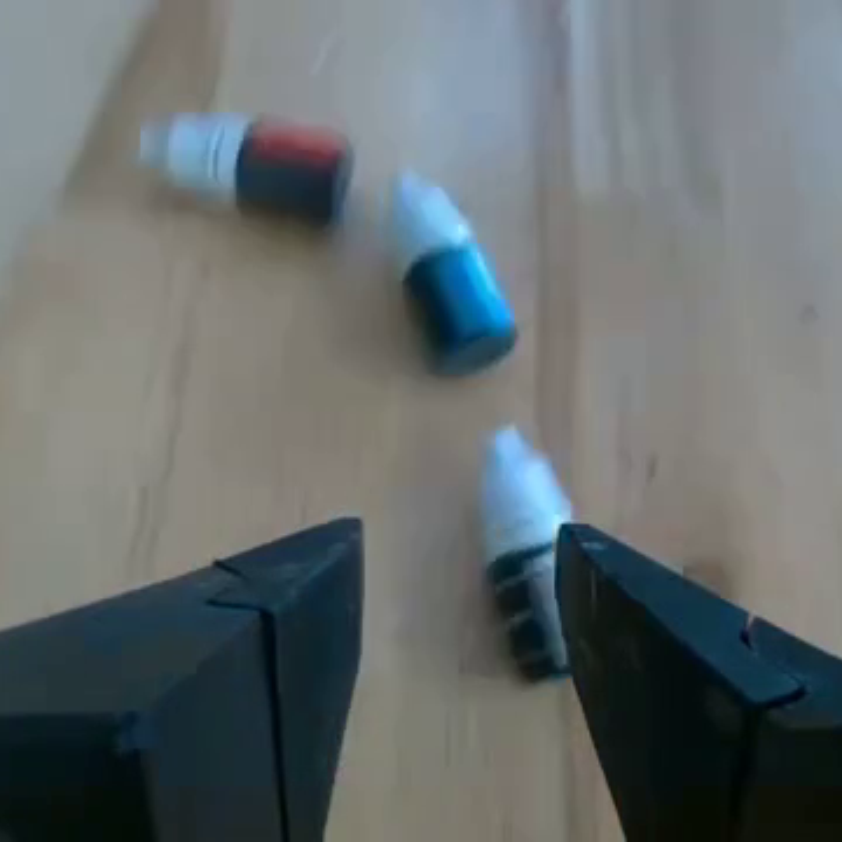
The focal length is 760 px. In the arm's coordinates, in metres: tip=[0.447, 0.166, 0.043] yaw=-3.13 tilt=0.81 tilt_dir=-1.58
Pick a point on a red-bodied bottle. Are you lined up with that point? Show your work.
Red-bodied bottle: pixel (253, 162)
Spot straight below the gripper: (446, 619)
Error right in the picture ~ -0.043 m
Error up in the picture ~ 0.095 m
Picture right, in the arm's axes = (cos(yaw), sin(yaw)) = (cos(-3.13), sin(-3.13)) = (-1.000, -0.012)
Picture up, in the arm's axes = (-sin(yaw), cos(yaw)) = (0.012, -1.000)
Move = error right * picture right + error up * picture up = -0.043 * (-1.000, -0.012) + 0.095 * (0.012, -1.000) = (0.044, -0.094) m
Target = tip + move = (0.447, 0.166) + (0.044, -0.094) = (0.491, 0.072) m
Distance to move = sqrt(0.044**2 + (-0.094)**2) = 0.104 m
Lined up (within 0.02 m)? 0.104 >= 0.02, so no
